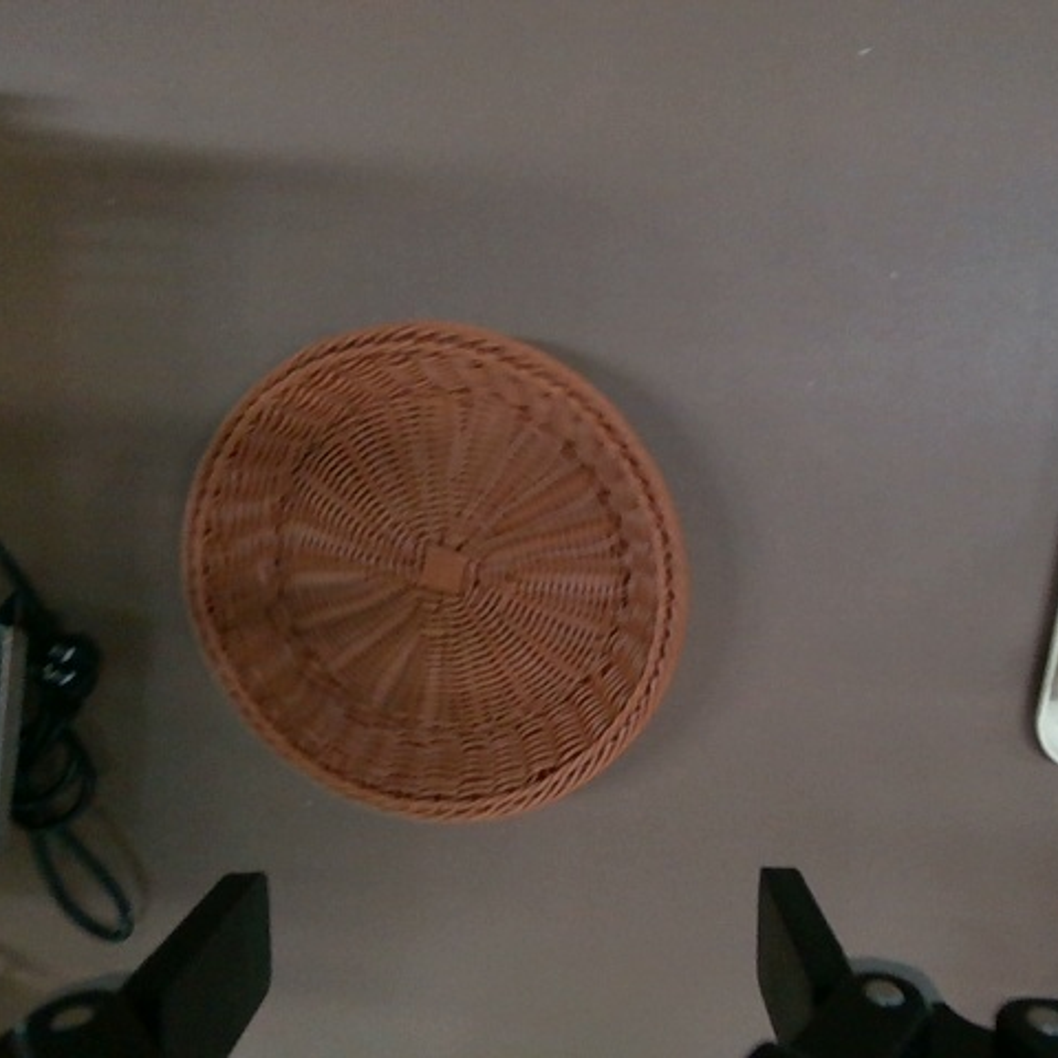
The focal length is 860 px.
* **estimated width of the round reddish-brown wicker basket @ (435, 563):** 11.3 inches
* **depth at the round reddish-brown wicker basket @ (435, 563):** 20.5 inches
